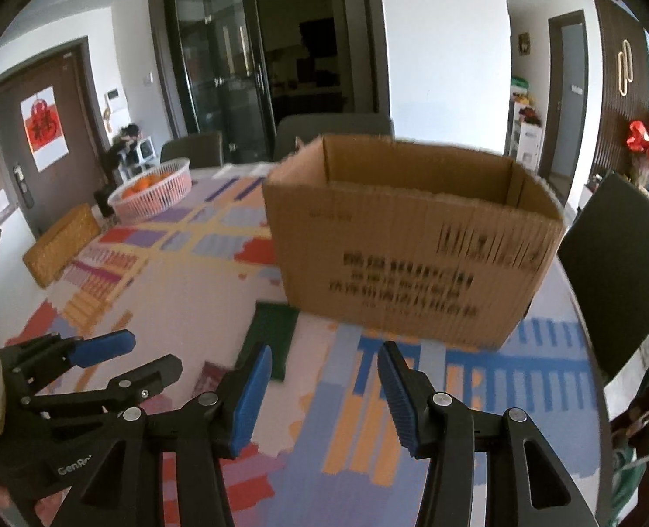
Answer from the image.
<question>Guess how far the spot at (119, 391) is from the lens.</question>
<answer>3.6 inches</answer>
<question>What's farther from the viewpoint: the spot at (500, 244) or the spot at (127, 152)?</question>
<answer>the spot at (127, 152)</answer>
<question>The spot at (381, 219) — depth?</question>
<answer>7.0 inches</answer>
<question>Is the spot at (242, 99) nearer than 90 inches to the camera or not? Answer yes or no.</question>
<answer>yes</answer>
<question>Is the spot at (207, 406) less than 1.7 inches out from the lens? Answer yes or no.</question>
<answer>no</answer>
